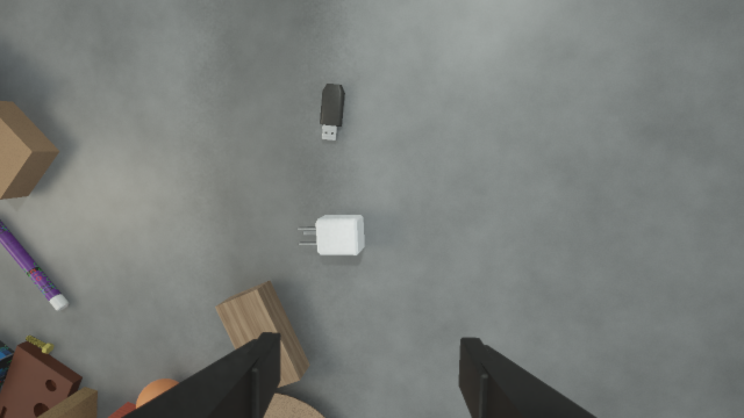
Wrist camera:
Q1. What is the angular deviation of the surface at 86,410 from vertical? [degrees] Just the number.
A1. 0

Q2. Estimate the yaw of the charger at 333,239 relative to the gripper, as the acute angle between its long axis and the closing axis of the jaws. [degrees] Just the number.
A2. 4

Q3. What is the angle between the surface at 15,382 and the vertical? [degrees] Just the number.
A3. 90

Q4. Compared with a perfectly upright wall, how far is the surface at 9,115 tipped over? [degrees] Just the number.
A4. 0

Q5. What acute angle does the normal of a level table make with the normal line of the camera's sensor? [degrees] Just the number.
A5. 14

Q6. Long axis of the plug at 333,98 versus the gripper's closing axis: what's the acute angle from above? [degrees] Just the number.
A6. 85

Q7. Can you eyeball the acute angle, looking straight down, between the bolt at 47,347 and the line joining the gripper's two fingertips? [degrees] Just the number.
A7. 20

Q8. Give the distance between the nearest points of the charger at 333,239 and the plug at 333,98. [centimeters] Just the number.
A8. 6

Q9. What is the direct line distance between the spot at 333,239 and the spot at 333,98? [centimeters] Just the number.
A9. 11

